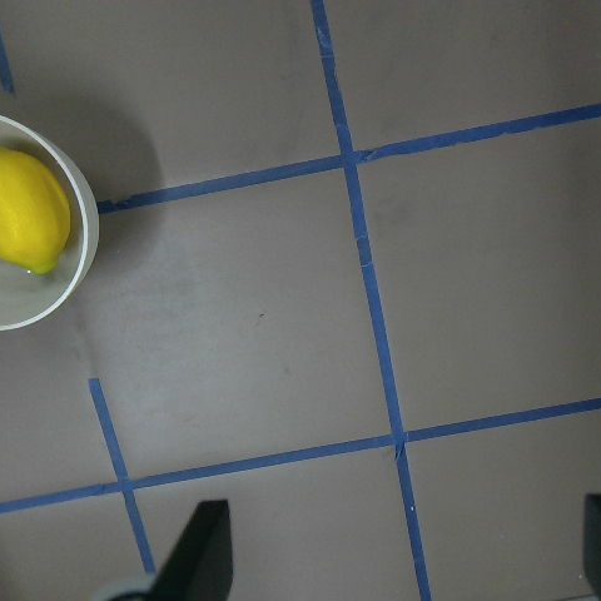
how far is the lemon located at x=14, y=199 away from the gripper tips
37.5 cm

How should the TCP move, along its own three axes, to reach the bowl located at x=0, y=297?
Left 29.5 cm, then up 2.7 cm, then forward 29.8 cm

